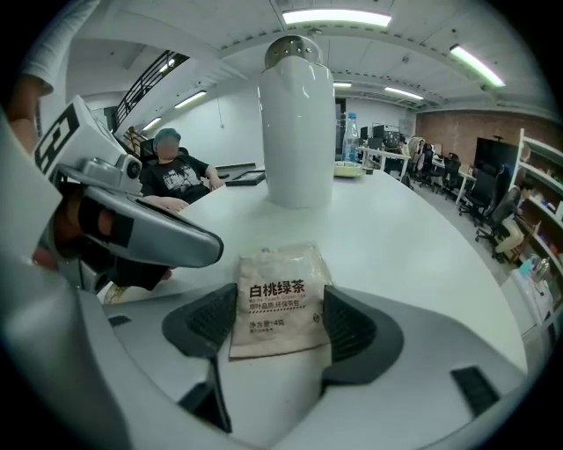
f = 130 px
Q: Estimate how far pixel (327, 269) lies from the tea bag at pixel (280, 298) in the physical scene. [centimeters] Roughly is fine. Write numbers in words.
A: Six centimetres.
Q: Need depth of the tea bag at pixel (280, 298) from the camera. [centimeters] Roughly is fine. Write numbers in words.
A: Ten centimetres.
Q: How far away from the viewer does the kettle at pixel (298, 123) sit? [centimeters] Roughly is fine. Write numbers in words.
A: Sixteen centimetres.
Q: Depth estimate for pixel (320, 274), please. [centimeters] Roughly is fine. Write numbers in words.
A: Eleven centimetres.
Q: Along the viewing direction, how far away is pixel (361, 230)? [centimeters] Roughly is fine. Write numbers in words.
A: Seventeen centimetres.
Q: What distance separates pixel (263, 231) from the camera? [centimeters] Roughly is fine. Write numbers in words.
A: Nineteen centimetres.
